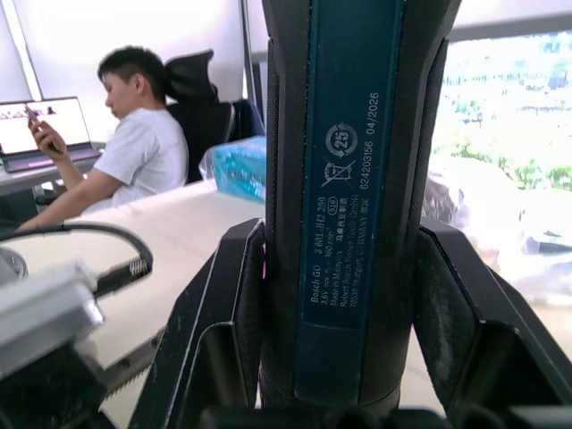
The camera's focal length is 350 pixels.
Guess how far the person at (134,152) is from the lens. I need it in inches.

35.8 in

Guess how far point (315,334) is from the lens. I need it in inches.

3.0 in

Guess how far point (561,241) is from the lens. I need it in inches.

12.8 in

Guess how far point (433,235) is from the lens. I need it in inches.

2.9 in

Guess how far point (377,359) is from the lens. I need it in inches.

3.1 in

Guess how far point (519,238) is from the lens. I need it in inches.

13.6 in

